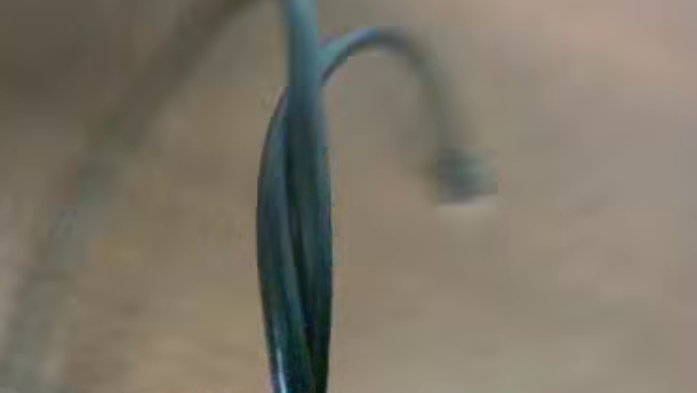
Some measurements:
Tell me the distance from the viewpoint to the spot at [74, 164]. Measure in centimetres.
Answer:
Approximately 26.0 cm.
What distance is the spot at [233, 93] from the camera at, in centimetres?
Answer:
Approximately 27.5 cm.
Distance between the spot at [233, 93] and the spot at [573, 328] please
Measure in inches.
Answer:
Approximately 7.1 in.
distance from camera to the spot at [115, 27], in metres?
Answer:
Approximately 0.277 m.
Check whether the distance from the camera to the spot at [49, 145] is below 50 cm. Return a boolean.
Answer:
True
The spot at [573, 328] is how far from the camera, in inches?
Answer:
Approximately 10.4 in.
